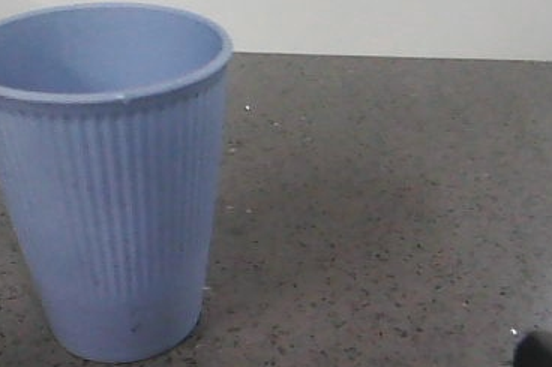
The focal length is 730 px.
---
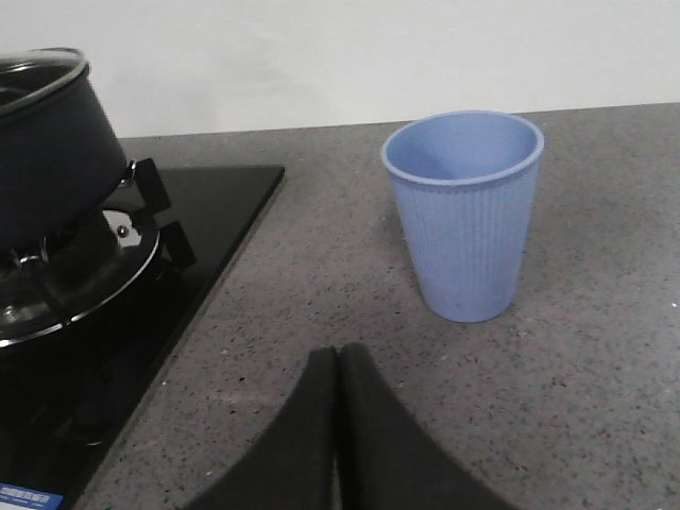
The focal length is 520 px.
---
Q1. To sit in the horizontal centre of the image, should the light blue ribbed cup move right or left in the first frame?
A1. right

